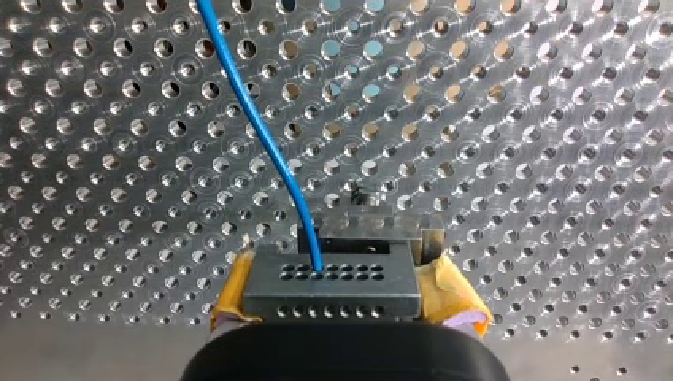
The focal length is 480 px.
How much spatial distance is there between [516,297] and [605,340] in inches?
2.69

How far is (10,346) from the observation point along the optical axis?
0.333m

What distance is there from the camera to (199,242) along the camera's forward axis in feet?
0.929

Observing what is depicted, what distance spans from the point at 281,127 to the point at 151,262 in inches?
4.80

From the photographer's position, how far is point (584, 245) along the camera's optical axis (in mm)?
270

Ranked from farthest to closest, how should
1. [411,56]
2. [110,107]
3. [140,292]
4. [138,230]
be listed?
[140,292] > [138,230] > [110,107] > [411,56]

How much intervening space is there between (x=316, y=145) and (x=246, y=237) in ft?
0.235

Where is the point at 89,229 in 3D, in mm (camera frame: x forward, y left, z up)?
(283, 147, -15)

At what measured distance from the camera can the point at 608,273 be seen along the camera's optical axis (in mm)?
279

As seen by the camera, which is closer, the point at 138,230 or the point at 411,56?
the point at 411,56

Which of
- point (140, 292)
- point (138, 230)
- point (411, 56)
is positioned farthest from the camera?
point (140, 292)

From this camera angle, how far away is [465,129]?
242 mm

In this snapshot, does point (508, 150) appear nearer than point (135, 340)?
Yes

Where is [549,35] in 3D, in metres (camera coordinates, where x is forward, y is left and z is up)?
(0.220, -0.097, 0.077)

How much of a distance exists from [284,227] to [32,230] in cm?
15.2

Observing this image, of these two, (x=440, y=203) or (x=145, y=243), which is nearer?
(x=440, y=203)

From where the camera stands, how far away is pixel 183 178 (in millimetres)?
264

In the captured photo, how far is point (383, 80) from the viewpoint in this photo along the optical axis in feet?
0.765

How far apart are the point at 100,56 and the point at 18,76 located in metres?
0.047

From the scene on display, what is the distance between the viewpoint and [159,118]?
24.8cm

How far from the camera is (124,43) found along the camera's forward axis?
23.2 centimetres

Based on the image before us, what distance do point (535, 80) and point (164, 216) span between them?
0.211 metres

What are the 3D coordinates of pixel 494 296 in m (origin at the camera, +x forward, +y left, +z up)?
(0.292, -0.095, -0.056)
